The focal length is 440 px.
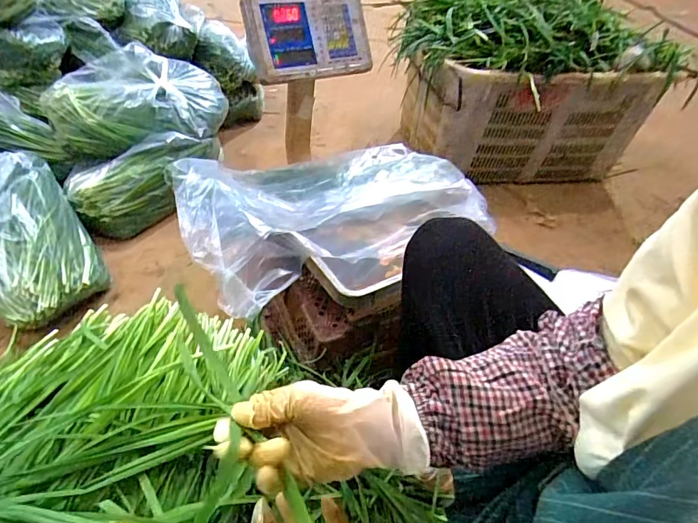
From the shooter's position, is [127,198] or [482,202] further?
[127,198]

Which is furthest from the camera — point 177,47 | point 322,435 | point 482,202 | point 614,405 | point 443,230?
point 177,47

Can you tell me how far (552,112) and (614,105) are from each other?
6.86 inches

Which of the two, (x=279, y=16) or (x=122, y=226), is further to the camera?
(x=122, y=226)

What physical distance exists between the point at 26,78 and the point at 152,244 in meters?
0.592

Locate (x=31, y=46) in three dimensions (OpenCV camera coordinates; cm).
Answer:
(-83.4, -56.4, 108.7)

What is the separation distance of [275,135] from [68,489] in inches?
53.42

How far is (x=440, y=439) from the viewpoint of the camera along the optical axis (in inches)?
13.57

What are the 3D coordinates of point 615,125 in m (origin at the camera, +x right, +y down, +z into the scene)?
(0.756, -0.390, 1.314)

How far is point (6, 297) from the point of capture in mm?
815

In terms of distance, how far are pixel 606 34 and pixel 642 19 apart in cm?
16.6

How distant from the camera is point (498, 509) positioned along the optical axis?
402mm

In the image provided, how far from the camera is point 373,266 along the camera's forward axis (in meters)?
0.748

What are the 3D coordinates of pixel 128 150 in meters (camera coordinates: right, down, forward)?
(-0.592, -0.297, 1.131)

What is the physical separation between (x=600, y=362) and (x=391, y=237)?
49.9cm

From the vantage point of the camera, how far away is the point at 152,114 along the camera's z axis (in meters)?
1.116

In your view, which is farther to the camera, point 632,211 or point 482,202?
point 632,211

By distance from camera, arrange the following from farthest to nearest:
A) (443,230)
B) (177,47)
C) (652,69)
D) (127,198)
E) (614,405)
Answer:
(177,47) → (652,69) → (127,198) → (443,230) → (614,405)

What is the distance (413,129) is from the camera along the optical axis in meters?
1.432

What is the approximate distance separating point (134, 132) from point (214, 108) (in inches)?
9.94

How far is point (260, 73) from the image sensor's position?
2.590ft

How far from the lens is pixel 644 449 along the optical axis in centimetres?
26.7

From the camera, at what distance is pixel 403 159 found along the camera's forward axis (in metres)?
0.856
